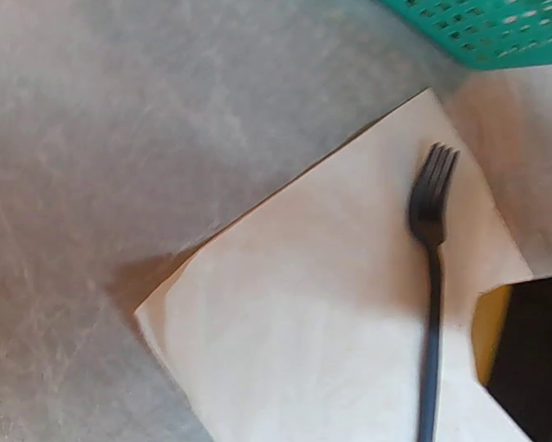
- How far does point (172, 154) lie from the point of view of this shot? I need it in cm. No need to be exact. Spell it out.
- twenty centimetres
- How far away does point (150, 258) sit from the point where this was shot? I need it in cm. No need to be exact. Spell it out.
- nineteen centimetres
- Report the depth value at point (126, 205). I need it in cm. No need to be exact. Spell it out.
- nineteen centimetres
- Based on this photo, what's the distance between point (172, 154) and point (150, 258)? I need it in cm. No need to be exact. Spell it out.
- four centimetres
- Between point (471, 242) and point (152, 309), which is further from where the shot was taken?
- point (471, 242)
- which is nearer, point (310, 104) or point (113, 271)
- point (113, 271)
